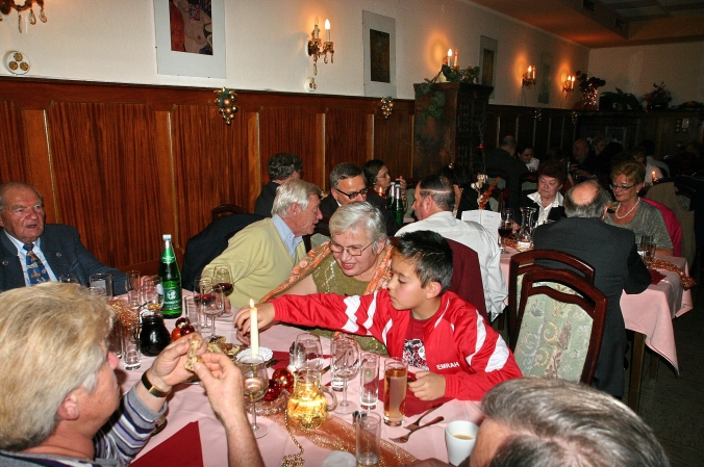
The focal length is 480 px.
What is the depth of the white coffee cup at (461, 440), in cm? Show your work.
Edges: (458, 420), (458, 465)
Physical size ≈ 12.2 cm
Size in pixels = 465 − 420 = 45 px
Depth = focal length × physical size ÷ size in pixels = 480 × 12.2 ÷ 45 = 130.1 cm
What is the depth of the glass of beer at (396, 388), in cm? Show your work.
Edges: (397, 360), (393, 426)
Physical size ≈ 20.1 cm
Size in pixels = √((397 − 393)² + (426 − 360)²) = 66 px
Depth = focal length × physical size ÷ size in pixels = 480 × 20.1 ÷ 66 = 146.2 cm
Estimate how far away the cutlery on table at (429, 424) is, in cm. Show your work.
Edges: (394, 442), (443, 417)
Physical size ≈ 16.1 cm
Size in pixels = √((443 − 394)² + (442 − 417)²) = 55 px
Depth = focal length × physical size ÷ size in pixels = 480 × 16.1 ÷ 55 = 140.5 cm
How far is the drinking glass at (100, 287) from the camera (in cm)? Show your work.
Edges: (108, 273), (108, 300)
Physical size ≈ 13.5 cm
Size in pixels = 300 − 273 = 27 px
Depth = focal length × physical size ÷ size in pixels = 480 × 13.5 ÷ 27 = 240.0 cm
